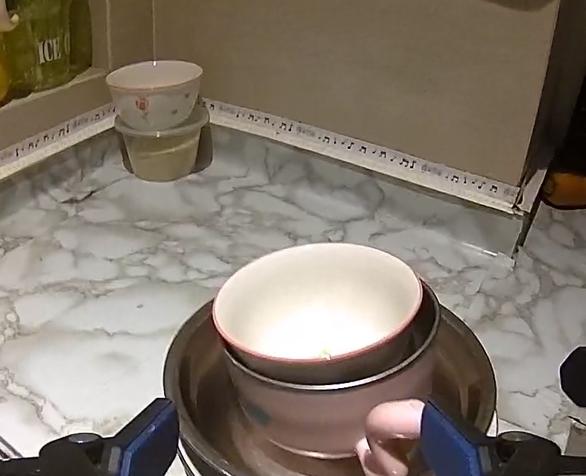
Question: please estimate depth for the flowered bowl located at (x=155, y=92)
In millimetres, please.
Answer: 576 millimetres

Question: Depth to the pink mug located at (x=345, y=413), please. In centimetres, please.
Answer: 26.0 centimetres

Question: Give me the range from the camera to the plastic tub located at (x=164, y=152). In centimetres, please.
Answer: 63.6 centimetres

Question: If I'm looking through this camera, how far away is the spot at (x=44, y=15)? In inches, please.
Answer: 21.3 inches

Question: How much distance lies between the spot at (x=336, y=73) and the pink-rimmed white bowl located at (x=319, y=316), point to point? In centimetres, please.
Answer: 36.6 centimetres

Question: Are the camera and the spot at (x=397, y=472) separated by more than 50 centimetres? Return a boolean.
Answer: false

